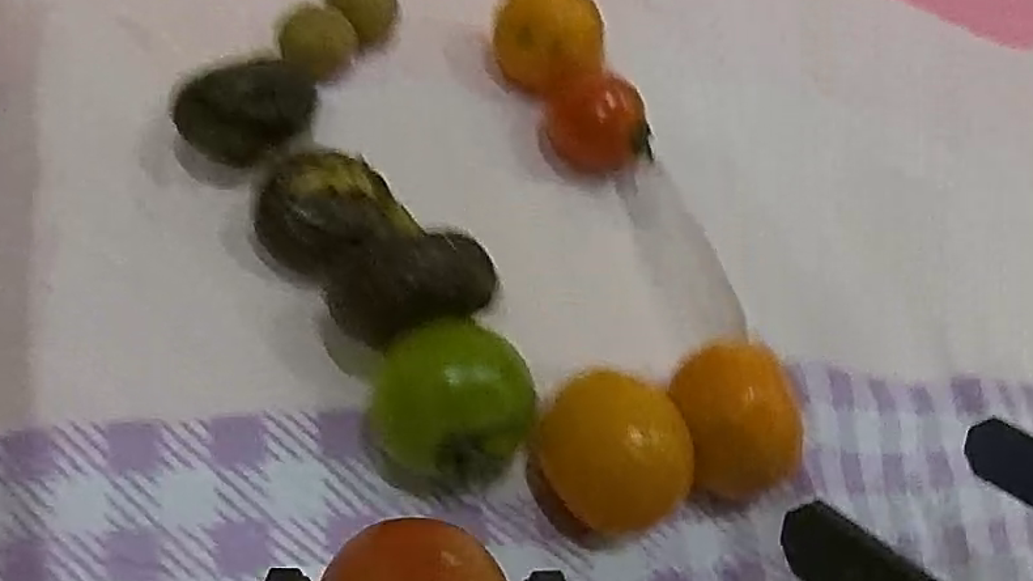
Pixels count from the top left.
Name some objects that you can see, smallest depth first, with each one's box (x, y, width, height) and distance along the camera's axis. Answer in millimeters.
- green tomato: [369, 319, 167, 172], 170 mm
- orange fruit: [532, 369, 161, 166], 175 mm
- dark avocado: [326, 230, 172, 118], 178 mm
- orange fruit: [668, 340, 136, 161], 183 mm
- dark avocado: [254, 149, 164, 127], 195 mm
- dark avocado: [171, 59, 147, 108], 197 mm
- small green fruit: [277, 4, 83, 76], 228 mm

